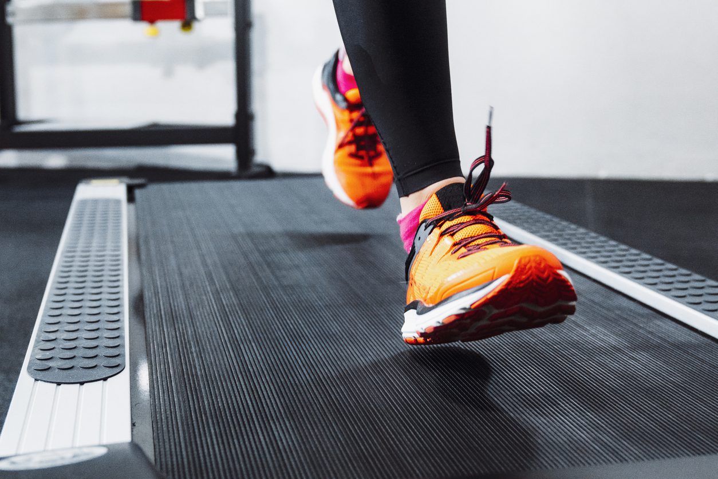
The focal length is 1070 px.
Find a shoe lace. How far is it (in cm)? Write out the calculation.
Location: (476, 207)
Opposite edges: (464, 255), (492, 109)
Size in pixels = sqrt((492 - 464)^2 + (255 - 109)^2) = 149 px
Actual size ≈ 16.6 cm
Distance from the camera = focal length * actual size / size in pixels = 1070 * 16.6 / 149 = 119.2 cm
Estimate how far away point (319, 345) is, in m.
1.265
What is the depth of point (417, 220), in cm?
122.2
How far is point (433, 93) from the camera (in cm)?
119.2
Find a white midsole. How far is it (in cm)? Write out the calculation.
Location: (330, 138)
Opposite edges: (317, 68), (342, 201)
Size in pixels = sqrt((342 - 317)^2 + (201 - 68)^2) = 135 px
Actual size ≈ 21.5 cm
Distance from the camera = focal length * actual size / size in pixels = 1070 * 21.5 / 135 = 170.4 cm
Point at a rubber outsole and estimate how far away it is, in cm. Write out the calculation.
Location: (507, 306)
Opposite edges: (406, 342), (570, 281)
Size in pixels = sqrt((570 - 406)^2 + (342 - 281)^2) = 175 px
Actual size ≈ 17.6 cm
Distance from the camera = focal length * actual size / size in pixels = 1070 * 17.6 / 175 = 107.6 cm
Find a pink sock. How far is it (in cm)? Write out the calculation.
Location: (409, 226)
Opposite edges: (404, 248), (424, 201)
Size in pixels = sqrt((424 - 404)^2 + (248 - 201)^2) = 51 px
Actual size ≈ 6.0 cm
Distance from the camera = focal length * actual size / size in pixels = 1070 * 6.0 / 51 = 125.9 cm
